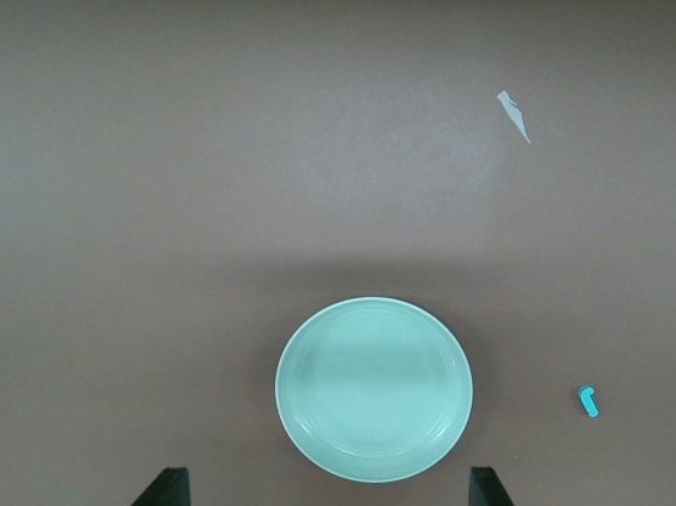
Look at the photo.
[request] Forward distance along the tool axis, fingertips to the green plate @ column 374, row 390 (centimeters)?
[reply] Something like 32.9 cm.
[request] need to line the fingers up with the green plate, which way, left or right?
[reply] Easy: right.
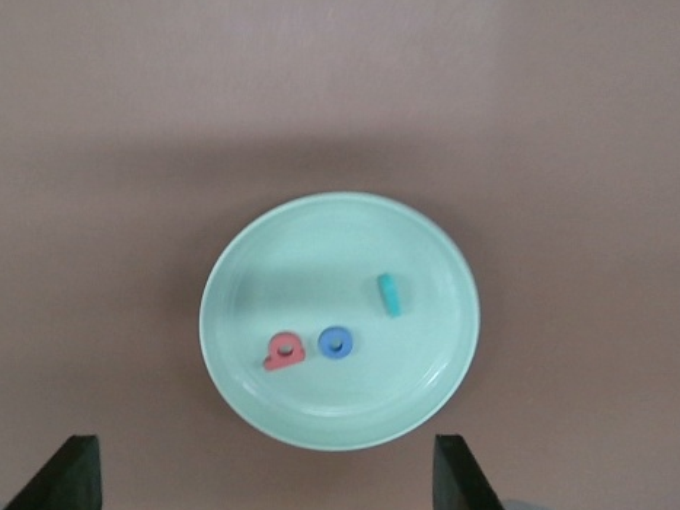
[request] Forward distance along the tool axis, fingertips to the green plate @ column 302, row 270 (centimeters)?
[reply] Something like 24.8 cm.
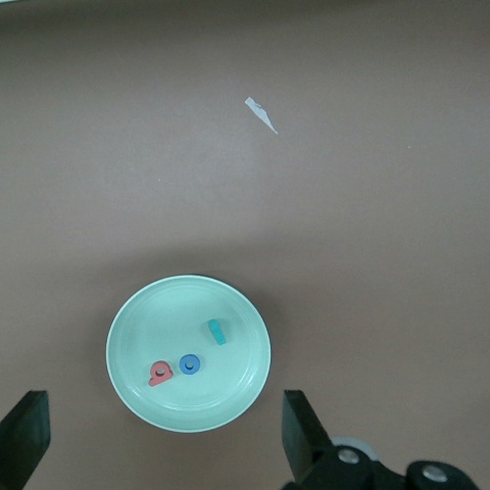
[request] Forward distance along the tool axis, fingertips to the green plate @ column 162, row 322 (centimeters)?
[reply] Something like 32.4 cm.
